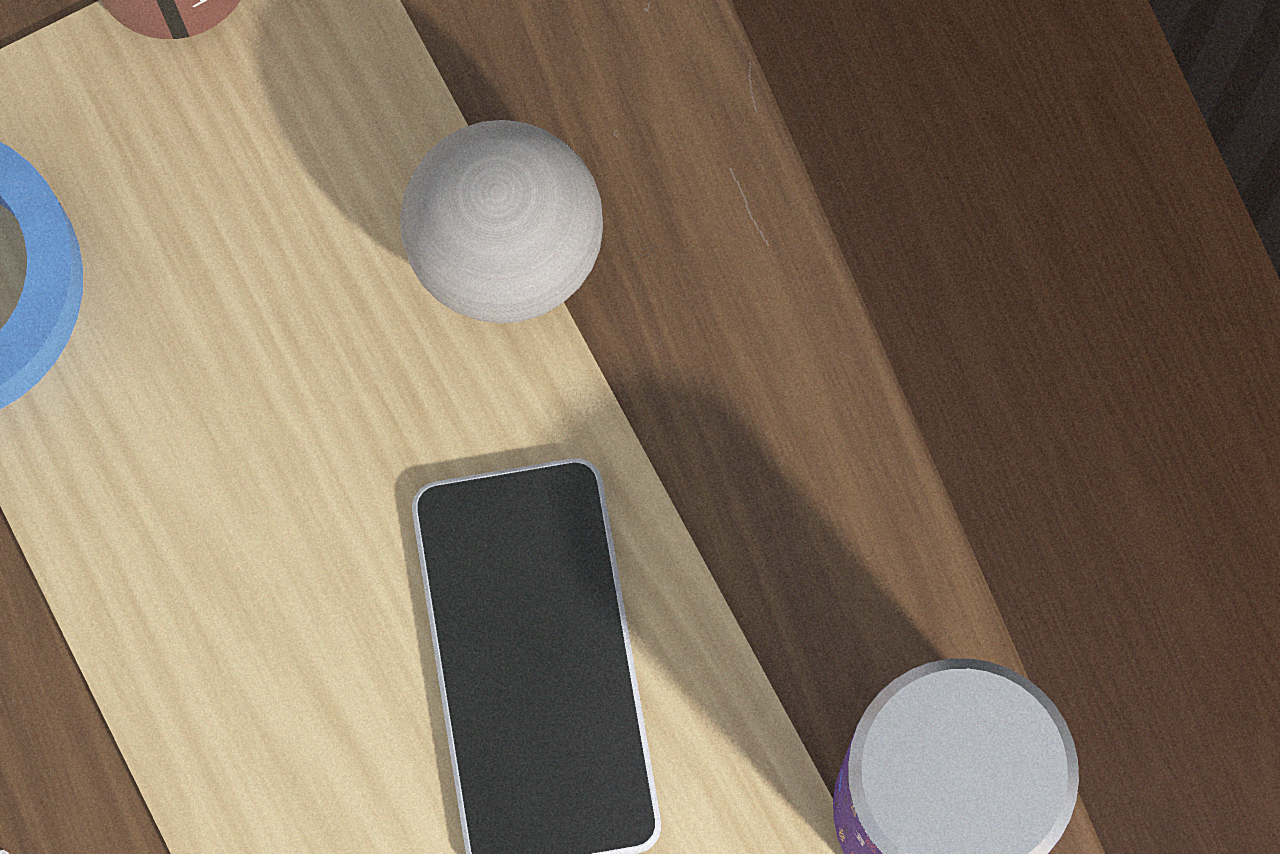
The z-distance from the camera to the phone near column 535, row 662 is 44.4 inches.
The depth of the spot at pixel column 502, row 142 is 43.8 inches.
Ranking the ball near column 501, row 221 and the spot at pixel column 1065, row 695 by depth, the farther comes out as the spot at pixel column 1065, row 695.
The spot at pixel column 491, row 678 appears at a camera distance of 44.4 inches.
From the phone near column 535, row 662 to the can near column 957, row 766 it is 7.1 inches.
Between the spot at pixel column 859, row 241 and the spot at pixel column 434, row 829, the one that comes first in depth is the spot at pixel column 434, row 829.
